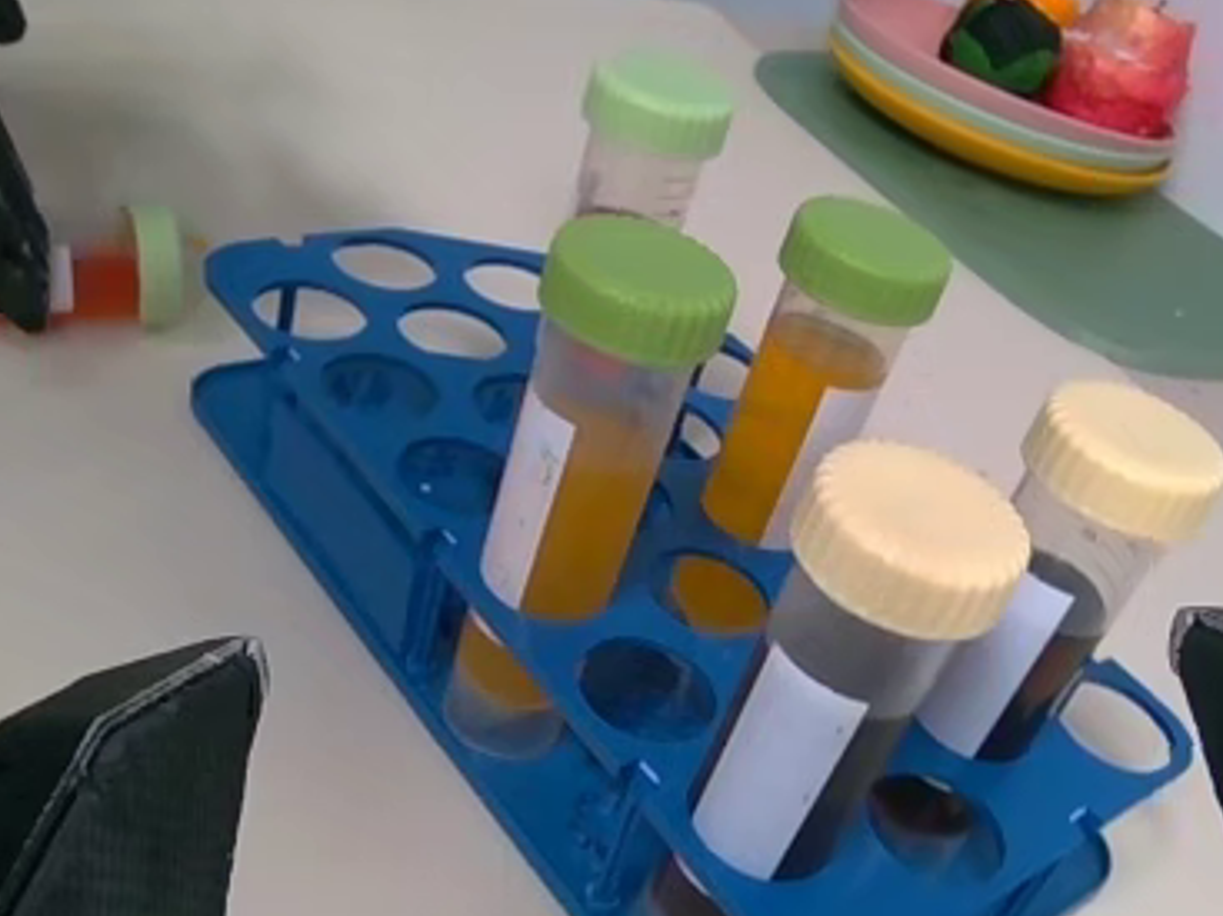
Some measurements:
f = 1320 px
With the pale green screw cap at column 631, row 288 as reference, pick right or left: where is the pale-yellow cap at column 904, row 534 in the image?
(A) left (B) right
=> (B)
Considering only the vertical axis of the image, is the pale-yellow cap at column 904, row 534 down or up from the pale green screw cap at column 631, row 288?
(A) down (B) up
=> (A)
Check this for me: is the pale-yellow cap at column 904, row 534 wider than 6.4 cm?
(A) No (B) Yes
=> (A)
